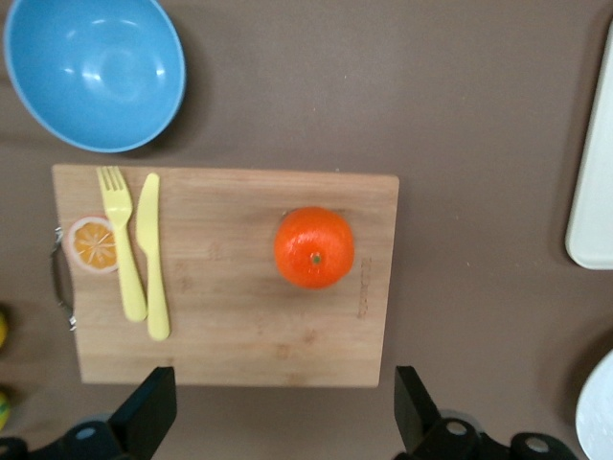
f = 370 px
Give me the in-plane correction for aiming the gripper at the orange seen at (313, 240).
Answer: right: 1.3 centimetres, up: 4.4 centimetres
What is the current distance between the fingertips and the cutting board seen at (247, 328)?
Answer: 24.0 centimetres
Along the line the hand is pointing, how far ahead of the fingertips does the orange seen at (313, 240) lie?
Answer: 15.5 centimetres
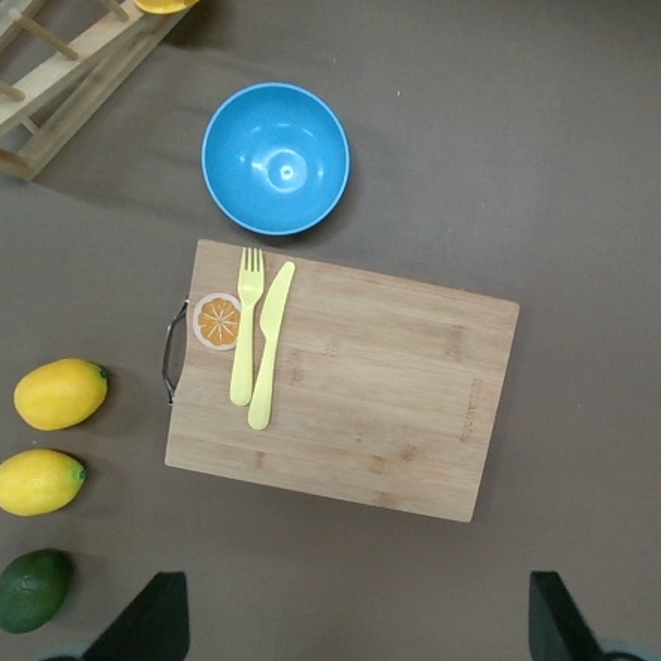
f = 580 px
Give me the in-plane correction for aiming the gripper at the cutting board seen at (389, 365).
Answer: right: 0.2 centimetres, up: 2.4 centimetres
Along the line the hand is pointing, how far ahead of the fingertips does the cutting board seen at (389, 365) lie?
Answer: 43.3 centimetres
